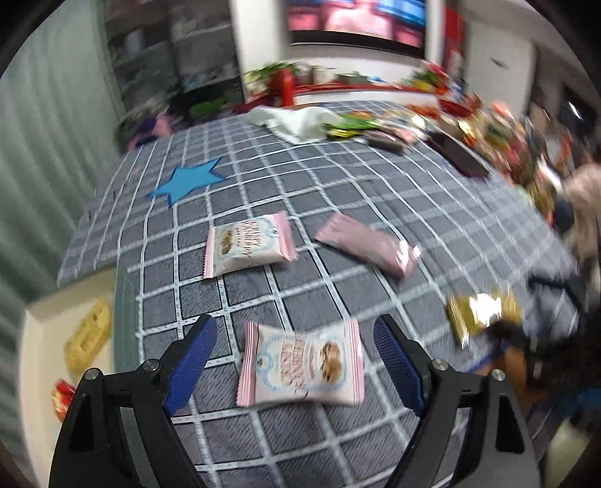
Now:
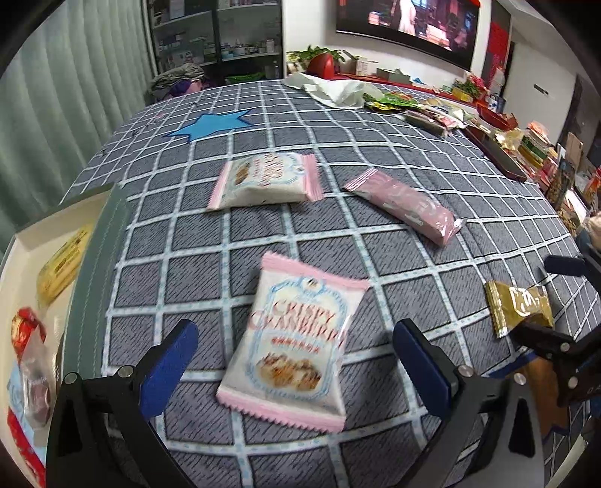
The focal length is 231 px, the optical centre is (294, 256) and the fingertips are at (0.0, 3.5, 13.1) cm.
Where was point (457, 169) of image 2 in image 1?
[418, 186]
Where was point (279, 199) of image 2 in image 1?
[261, 262]
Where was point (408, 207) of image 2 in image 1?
[370, 250]
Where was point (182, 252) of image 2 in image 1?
[192, 319]
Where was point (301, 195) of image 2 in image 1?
[279, 257]
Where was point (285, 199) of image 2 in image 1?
[266, 261]
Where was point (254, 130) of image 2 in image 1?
[228, 186]
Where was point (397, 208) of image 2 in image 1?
[361, 252]
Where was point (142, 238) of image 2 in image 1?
[153, 309]
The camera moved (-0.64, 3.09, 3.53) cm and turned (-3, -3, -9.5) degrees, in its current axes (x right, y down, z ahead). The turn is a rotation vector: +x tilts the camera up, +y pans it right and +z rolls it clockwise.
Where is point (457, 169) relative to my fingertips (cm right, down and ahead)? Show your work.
In image 1: (418, 186)
Lens distortion: too large to triangulate
Estimated depth ≈ 20.8 cm
Right of the camera ≈ 19.2 cm
Down from the camera ≈ -10.3 cm
Offset = (right, down, depth) − fingertips = (19.2, -10.3, 20.8) − (0.0, 3.5, 13.1) = (19.2, -13.8, 7.7) cm
Between the fingers? no
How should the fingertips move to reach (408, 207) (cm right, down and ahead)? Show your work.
In image 1: (370, 250)
Lens distortion: too large to triangulate
Estimated depth ≈ 14.7 cm
Right of the camera ≈ 8.0 cm
Down from the camera ≈ -3.4 cm
Offset = (right, down, depth) − fingertips = (8.0, -3.4, 14.7) − (0.0, 3.5, 13.1) = (8.0, -6.9, 1.6) cm
Between the fingers? no
